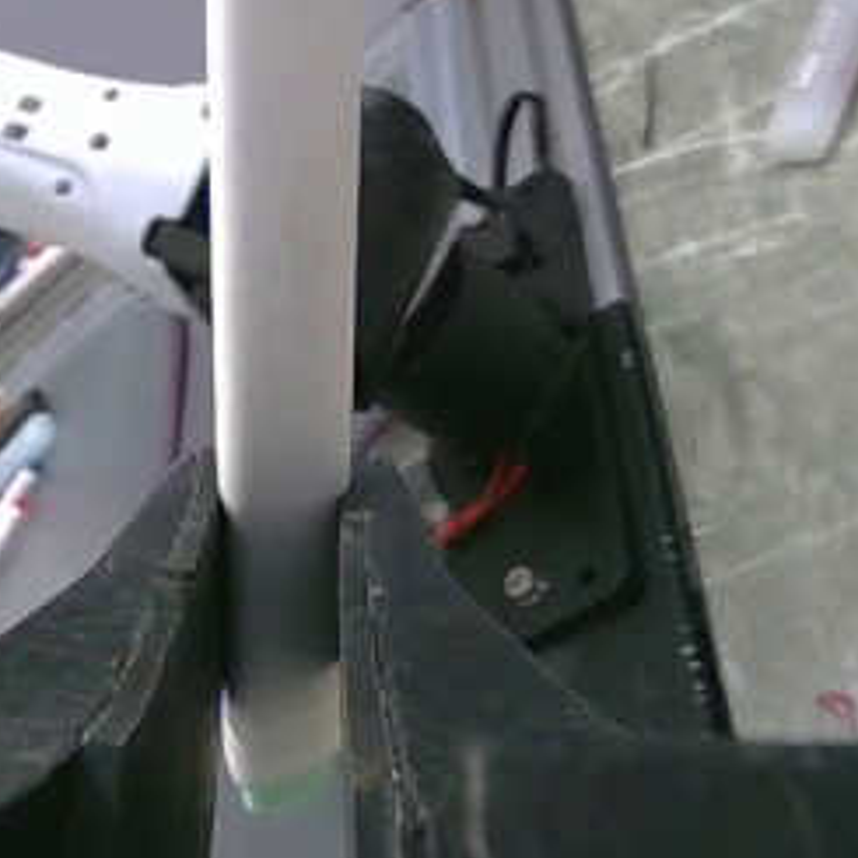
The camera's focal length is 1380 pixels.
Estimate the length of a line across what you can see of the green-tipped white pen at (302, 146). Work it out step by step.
True size ≈ 1.2 cm
Opposite edges: (210, 144), (357, 148)
Size in the image = √((357 - 210)² + (148 - 144)²) = 147 px
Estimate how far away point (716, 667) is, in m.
0.386
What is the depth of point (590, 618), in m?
0.420
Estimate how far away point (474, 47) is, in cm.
65.7
